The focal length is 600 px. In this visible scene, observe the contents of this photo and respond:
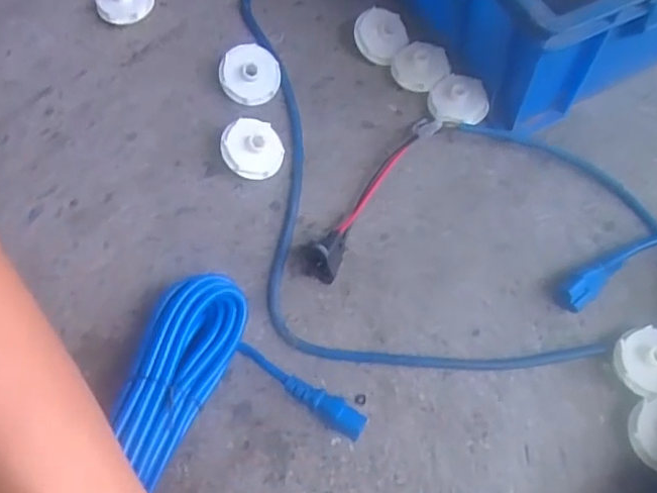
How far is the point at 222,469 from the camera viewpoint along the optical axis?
432 mm

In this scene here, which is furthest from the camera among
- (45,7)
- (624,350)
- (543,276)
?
(45,7)

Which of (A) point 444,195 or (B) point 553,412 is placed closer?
(B) point 553,412

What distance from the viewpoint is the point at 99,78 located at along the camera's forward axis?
58.6 cm

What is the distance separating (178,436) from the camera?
415 mm

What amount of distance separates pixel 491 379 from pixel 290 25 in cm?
40.2

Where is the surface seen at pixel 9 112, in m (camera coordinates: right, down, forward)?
(-0.294, -0.124, 0.574)

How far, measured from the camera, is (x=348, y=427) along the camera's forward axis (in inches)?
16.82

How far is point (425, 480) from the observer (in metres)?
0.432

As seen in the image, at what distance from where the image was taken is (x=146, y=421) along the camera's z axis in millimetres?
408

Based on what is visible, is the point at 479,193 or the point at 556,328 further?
the point at 479,193

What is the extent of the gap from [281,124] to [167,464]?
0.305 metres

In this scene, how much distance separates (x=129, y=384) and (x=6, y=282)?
15.4cm

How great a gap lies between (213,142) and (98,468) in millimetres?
343

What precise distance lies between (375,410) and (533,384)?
123mm

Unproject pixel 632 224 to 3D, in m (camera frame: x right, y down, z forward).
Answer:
(0.262, -0.019, 0.506)

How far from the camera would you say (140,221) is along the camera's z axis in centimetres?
52.7

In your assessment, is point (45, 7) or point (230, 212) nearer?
point (230, 212)

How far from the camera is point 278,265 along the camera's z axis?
489 mm

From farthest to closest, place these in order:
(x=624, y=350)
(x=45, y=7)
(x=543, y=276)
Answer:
1. (x=45, y=7)
2. (x=543, y=276)
3. (x=624, y=350)

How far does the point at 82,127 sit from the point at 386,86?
0.290m

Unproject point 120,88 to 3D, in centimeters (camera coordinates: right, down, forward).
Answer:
(-19.6, -14.9, 58.1)

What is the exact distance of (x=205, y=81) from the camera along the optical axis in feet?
1.920
